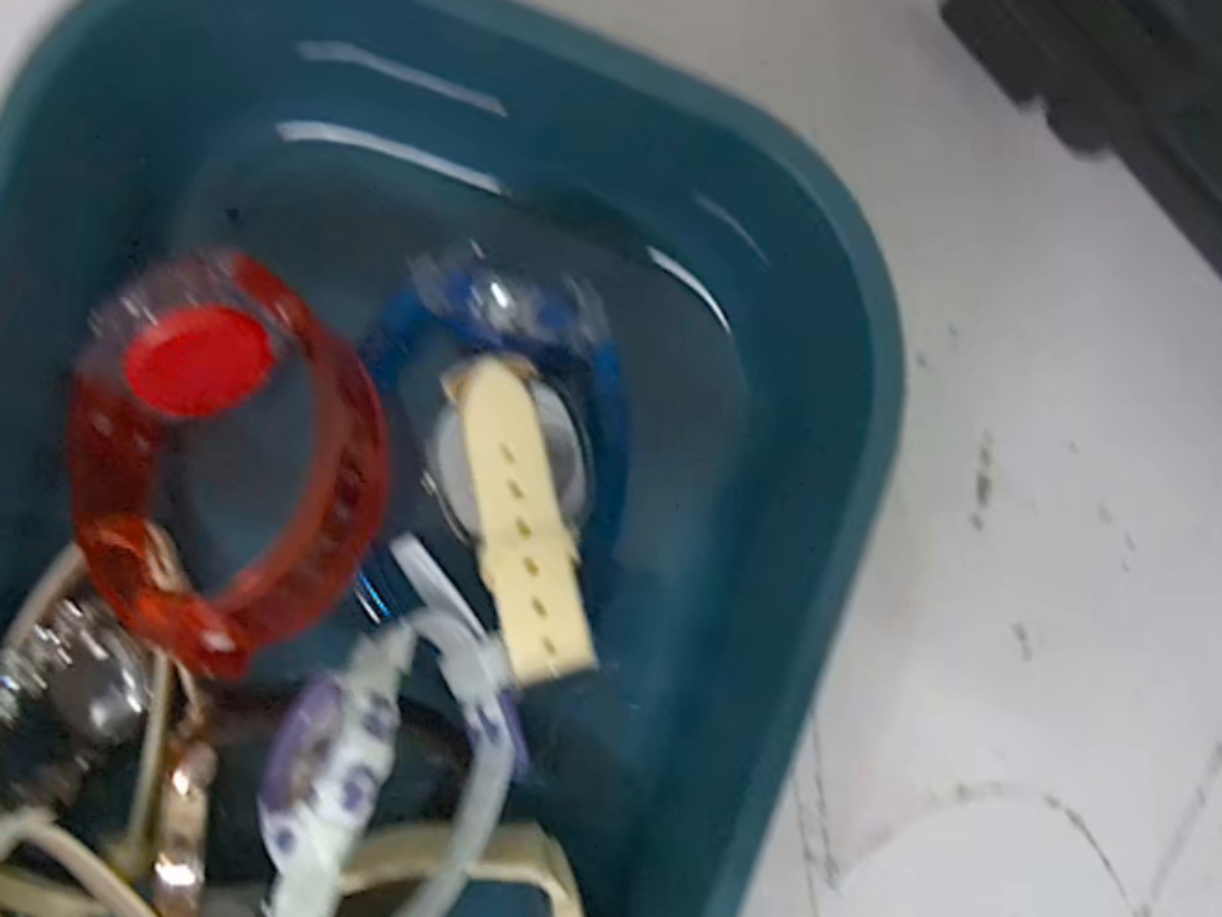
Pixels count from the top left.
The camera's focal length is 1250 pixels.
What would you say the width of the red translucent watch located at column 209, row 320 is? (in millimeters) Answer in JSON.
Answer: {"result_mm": 69}
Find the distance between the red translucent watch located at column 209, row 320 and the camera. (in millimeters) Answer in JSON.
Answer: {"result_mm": 246}
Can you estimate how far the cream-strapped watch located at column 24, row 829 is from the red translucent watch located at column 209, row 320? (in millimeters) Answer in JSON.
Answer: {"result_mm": 98}
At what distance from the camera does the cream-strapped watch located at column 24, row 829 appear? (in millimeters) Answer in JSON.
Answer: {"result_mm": 237}
